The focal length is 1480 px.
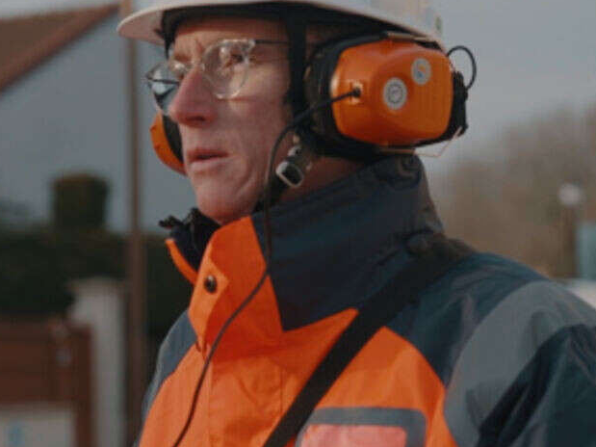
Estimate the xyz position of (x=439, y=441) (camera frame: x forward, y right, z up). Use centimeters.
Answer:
(155, 15, -23)

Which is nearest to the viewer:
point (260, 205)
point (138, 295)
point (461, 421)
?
point (461, 421)

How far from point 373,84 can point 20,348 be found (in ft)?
51.5

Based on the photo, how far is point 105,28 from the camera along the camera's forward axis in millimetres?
34106

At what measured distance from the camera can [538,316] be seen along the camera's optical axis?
157 cm

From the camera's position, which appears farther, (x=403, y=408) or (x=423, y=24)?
(x=423, y=24)

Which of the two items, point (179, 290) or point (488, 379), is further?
point (179, 290)

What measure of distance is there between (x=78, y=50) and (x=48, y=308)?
33.3 ft

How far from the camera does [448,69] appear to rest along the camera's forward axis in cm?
200

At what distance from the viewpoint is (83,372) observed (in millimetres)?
18418

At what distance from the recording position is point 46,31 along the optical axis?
33982 mm

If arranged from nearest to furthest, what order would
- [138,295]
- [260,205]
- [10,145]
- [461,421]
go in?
[461,421], [260,205], [138,295], [10,145]

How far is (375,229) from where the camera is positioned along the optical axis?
177 centimetres

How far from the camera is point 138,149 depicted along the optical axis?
1896 cm

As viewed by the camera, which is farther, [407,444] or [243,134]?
[243,134]

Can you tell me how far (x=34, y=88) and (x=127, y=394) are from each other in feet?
46.7

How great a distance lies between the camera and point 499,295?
163cm

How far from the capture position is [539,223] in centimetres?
5060

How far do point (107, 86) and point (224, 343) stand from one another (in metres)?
32.8

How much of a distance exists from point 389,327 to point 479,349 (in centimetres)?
13

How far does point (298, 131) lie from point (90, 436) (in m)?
17.0

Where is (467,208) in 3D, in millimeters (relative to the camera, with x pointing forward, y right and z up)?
(50132, 5655, 492)

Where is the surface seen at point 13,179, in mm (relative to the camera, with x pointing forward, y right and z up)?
(31230, -6034, 938)
